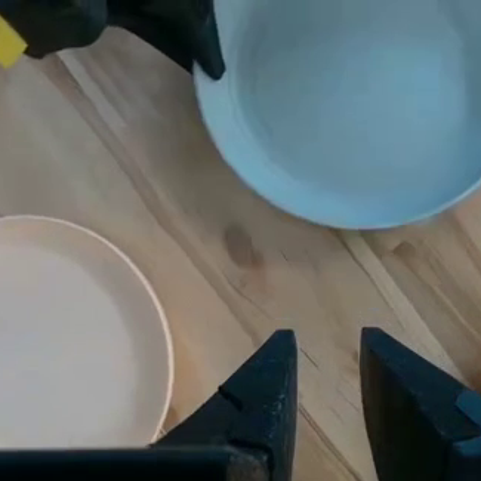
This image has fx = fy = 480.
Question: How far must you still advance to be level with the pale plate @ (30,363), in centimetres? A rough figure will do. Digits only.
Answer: 18

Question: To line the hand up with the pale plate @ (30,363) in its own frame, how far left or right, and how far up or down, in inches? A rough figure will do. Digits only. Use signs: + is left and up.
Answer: [7, -5]

